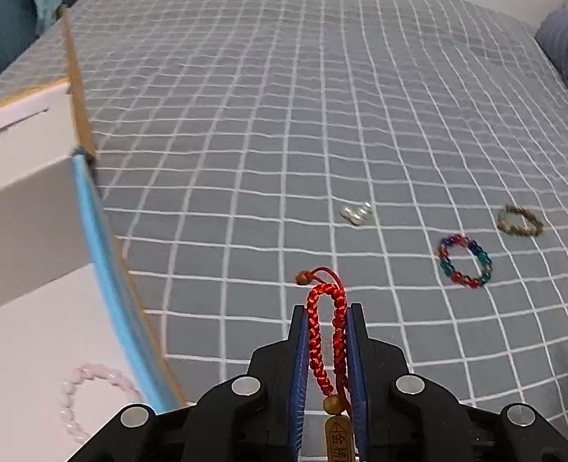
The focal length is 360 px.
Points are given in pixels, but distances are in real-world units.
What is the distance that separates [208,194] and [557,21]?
3.524 ft

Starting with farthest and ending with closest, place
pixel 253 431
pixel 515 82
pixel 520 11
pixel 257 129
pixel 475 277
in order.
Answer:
pixel 520 11 > pixel 515 82 > pixel 257 129 > pixel 475 277 > pixel 253 431

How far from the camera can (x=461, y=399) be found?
238mm

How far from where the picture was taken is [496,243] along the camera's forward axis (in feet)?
1.132

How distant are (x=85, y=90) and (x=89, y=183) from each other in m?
0.448

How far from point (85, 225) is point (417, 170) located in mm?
376

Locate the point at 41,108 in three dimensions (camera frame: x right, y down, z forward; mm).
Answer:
(-321, -156, 372)

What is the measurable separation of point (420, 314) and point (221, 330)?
167mm

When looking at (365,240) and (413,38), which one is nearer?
(365,240)

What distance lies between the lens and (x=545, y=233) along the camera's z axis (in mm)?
357

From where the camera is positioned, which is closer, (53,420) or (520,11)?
(53,420)

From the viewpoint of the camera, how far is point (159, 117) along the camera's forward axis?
0.476 m

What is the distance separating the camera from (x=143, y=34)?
0.694m

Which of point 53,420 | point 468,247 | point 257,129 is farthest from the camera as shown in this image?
point 257,129

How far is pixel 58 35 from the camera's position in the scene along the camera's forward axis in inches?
27.43

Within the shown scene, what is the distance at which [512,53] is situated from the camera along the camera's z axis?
752 mm

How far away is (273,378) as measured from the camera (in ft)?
0.271

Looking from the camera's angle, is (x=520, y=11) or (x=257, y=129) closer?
(x=257, y=129)

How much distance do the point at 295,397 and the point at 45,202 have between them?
0.249 meters

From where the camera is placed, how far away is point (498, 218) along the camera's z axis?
0.372 meters

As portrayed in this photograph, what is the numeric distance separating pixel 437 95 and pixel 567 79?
1.868 ft

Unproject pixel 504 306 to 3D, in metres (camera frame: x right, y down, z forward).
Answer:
(0.208, 0.073, 0.291)

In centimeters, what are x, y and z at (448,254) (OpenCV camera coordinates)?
(16.4, 2.4, 33.3)
